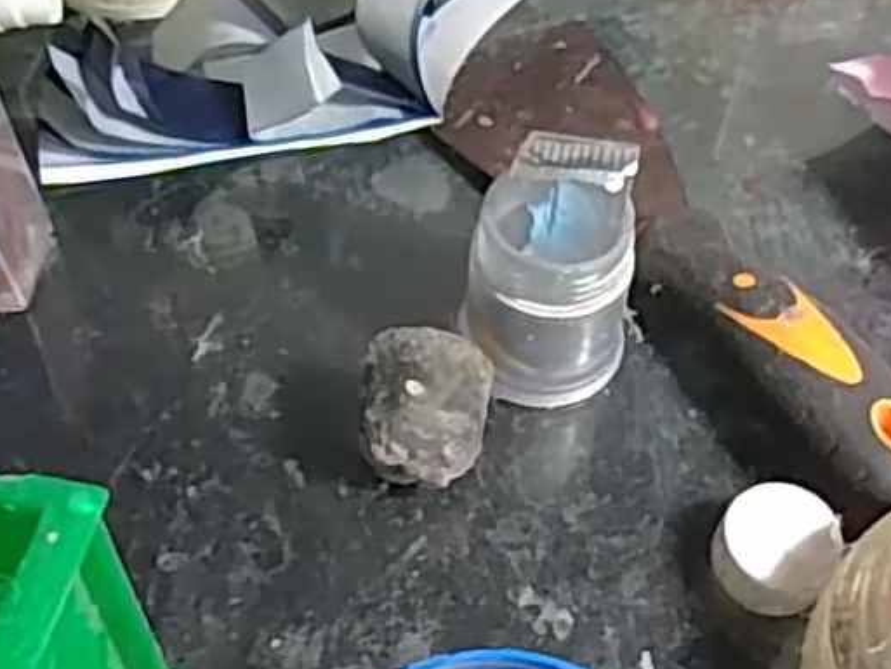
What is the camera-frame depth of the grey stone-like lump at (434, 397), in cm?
28.3
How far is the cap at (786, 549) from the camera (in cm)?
27.9
